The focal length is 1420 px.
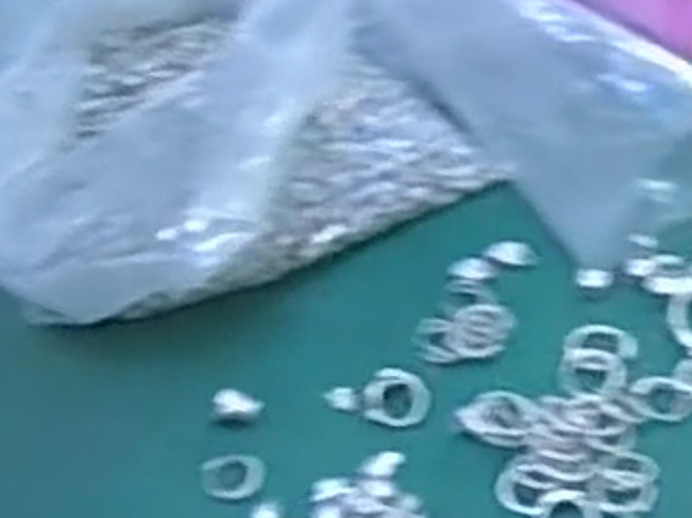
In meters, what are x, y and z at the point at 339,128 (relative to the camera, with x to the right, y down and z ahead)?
(-0.003, -0.059, 0.641)

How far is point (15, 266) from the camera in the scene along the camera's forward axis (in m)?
0.57

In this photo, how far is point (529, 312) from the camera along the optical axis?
610mm

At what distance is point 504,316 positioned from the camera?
607mm

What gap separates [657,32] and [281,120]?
8.67 inches

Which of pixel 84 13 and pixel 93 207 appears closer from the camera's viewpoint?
pixel 93 207

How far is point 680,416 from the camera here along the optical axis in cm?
56.3

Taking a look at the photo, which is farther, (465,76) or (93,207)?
(465,76)

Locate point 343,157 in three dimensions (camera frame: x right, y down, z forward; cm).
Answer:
(-0.1, -4.6, 64.1)

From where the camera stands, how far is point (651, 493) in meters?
0.54

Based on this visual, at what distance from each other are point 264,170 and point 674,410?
19.5cm

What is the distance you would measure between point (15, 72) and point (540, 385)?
274mm

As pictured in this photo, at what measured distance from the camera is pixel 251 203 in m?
0.59

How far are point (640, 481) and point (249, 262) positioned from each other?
18.9 cm

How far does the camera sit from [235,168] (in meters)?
0.58

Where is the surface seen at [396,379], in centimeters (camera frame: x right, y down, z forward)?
(2.0, 4.9, 57.6)

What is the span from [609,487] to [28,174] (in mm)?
266

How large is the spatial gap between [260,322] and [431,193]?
0.10 meters

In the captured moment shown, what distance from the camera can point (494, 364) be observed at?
590 mm

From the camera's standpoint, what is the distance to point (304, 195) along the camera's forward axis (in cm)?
62.3
